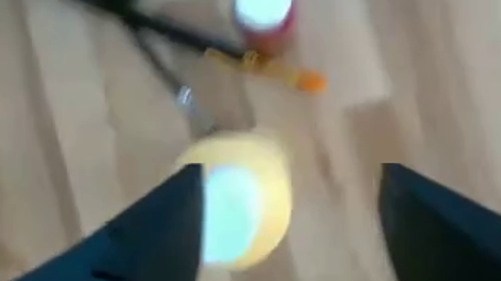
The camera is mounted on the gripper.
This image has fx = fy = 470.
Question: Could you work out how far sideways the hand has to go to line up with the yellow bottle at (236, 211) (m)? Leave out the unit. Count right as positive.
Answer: -0.016

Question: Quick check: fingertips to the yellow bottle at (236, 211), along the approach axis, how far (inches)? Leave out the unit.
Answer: 1.2

